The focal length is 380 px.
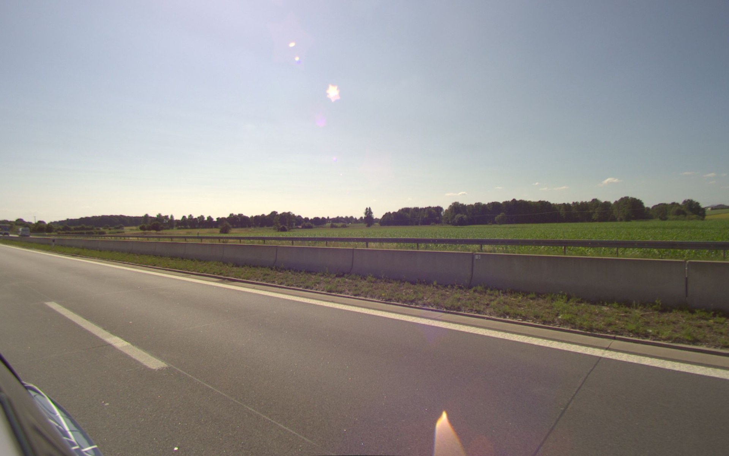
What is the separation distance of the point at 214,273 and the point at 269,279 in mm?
2915

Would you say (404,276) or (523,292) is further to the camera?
(404,276)

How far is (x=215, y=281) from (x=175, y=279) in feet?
4.97

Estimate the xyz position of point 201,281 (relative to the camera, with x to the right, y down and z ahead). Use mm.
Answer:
(-4794, 1607, 11522)

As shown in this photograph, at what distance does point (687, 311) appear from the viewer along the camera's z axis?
560 centimetres

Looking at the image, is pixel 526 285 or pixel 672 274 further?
pixel 526 285

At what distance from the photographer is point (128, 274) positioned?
13.6 m

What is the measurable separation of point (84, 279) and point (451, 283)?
1168cm

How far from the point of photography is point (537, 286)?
7192mm

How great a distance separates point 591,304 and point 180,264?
14.8 metres

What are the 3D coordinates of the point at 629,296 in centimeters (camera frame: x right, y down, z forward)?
(445, 111, 623)

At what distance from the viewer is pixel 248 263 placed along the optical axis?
13679 millimetres

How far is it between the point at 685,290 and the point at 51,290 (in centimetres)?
1374

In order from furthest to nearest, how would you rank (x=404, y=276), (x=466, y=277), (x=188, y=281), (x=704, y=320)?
(x=188, y=281)
(x=404, y=276)
(x=466, y=277)
(x=704, y=320)

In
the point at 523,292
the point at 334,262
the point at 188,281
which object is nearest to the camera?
the point at 523,292

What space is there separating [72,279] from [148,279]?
264 centimetres

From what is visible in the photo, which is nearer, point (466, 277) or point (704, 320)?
point (704, 320)

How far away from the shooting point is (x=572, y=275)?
687 centimetres

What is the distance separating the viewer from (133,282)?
11.2 metres

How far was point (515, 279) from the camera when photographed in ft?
24.5

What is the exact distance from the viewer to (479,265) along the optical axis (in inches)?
317

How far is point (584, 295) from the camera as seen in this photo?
6.58 metres

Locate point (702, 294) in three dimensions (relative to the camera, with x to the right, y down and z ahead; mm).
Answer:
(5155, 988, 5687)
